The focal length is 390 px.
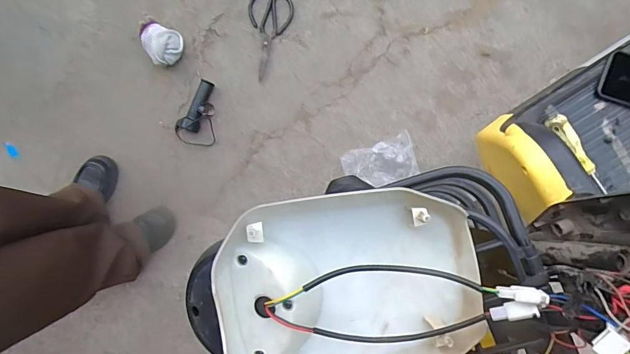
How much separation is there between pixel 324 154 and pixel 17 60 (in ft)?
2.745

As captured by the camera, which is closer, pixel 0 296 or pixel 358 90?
pixel 0 296

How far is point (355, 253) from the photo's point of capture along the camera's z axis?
378mm

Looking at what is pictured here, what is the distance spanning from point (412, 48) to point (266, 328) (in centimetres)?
81.2

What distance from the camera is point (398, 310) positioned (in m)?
0.377

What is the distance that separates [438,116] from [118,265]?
33.06 inches

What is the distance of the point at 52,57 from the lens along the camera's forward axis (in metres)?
1.008

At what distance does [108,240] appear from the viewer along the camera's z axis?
0.877 meters

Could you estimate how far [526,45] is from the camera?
0.949 metres

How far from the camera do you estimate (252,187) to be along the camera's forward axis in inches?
39.38

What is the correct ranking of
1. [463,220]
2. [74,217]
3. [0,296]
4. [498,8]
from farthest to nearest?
[498,8]
[74,217]
[0,296]
[463,220]

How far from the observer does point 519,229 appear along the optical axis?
0.368 metres

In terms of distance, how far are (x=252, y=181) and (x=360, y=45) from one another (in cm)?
43.6

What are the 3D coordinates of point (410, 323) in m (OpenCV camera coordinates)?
(0.091, 0.141, 0.373)

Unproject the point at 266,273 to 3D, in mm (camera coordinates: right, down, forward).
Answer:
(-42, 85, 340)

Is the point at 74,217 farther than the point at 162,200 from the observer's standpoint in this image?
No

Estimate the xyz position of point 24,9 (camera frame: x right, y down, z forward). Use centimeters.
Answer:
(-77.1, -44.5, 103.1)

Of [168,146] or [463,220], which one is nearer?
[463,220]

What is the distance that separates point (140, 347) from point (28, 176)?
0.545m

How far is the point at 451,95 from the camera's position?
954mm

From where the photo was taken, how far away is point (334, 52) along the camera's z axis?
0.974m

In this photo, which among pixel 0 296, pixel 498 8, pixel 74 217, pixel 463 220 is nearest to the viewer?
pixel 463 220

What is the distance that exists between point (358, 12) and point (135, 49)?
57.6cm
